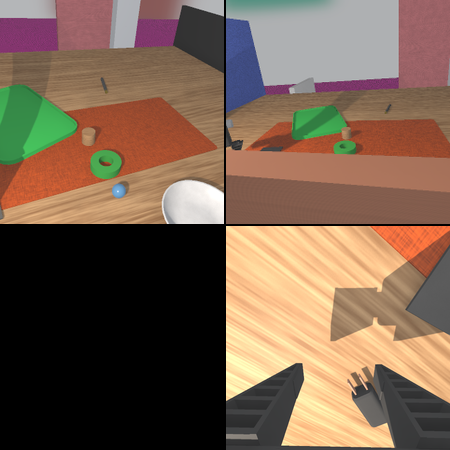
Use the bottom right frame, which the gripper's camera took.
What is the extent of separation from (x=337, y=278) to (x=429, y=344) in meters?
0.107

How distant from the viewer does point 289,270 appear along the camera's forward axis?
0.101 metres

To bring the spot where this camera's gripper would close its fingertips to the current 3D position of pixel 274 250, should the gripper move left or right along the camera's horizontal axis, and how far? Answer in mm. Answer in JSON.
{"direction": "left", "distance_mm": 49}

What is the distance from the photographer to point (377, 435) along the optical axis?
0.171 metres

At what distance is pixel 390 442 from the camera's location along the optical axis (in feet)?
0.577

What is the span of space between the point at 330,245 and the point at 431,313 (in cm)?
9.8

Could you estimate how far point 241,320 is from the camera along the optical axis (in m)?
0.115

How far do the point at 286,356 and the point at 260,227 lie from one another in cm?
10.5

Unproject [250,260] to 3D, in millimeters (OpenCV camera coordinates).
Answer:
(-68, -60, 99)

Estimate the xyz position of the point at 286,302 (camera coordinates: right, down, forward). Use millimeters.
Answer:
(-44, -31, 110)

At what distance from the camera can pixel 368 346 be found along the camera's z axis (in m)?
0.125

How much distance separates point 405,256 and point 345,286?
5.0 cm

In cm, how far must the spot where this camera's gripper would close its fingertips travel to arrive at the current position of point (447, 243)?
12.4

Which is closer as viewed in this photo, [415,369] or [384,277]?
[384,277]

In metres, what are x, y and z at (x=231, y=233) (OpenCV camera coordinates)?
(-0.077, -0.076, 0.093)

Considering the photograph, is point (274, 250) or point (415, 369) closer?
point (274, 250)

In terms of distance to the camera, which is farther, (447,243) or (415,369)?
(415,369)

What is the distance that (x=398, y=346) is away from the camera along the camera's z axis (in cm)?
12.5

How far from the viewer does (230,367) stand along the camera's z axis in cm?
13.2

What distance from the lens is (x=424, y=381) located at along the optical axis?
140 mm

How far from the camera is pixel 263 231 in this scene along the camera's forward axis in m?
0.093

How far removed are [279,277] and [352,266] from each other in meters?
0.059

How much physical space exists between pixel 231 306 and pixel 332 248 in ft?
0.320

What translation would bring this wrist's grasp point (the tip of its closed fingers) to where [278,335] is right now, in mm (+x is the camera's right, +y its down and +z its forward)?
(-57, -27, 29)
